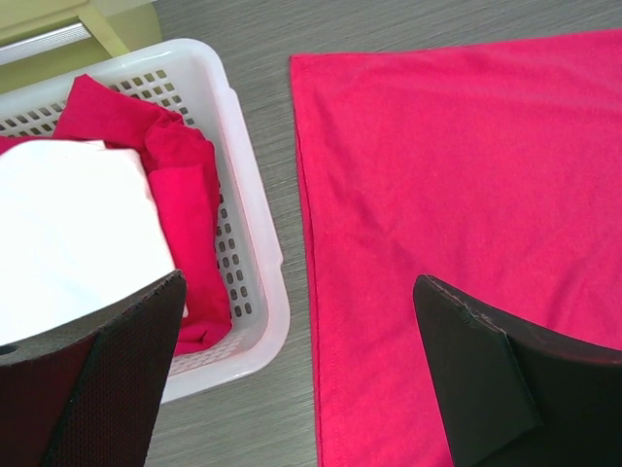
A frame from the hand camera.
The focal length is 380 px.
To centre the white basket at (178, 73) in the frame, would a right or left pan of the camera help? left
After a horizontal flip (left swapped with right), which half of the image would the part of the white cloth at (83, 242) be in, right or left? right
